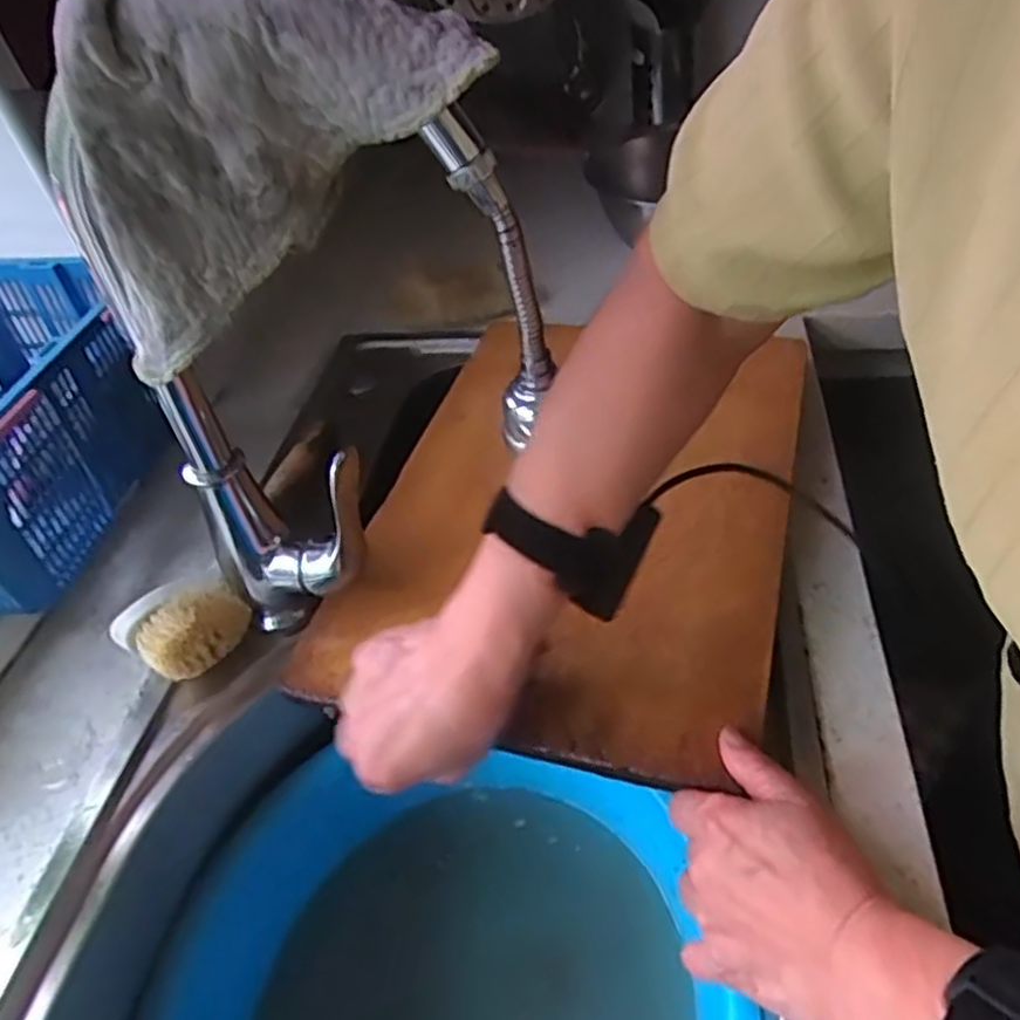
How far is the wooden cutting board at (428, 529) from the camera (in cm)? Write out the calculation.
Opposite edges: (282, 673), (772, 673)
Real span across the view ≈ 35.4 cm
Span in the image = 772 − 282 = 490 px
Focal length ≈ 770 px
Depth = focal length × real span ÷ span in the image = 770 × 35.4 ÷ 490 = 55.6 cm
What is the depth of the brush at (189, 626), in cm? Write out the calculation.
Opposite edges: (141, 661), (227, 582)
Real span across the view ≈ 7.6 cm
Span in the image = √((227 − 141)² + (661 − 582)²) = 117 px
Depth = focal length × real span ÷ span in the image = 770 × 7.6 ÷ 117 = 50.0 cm
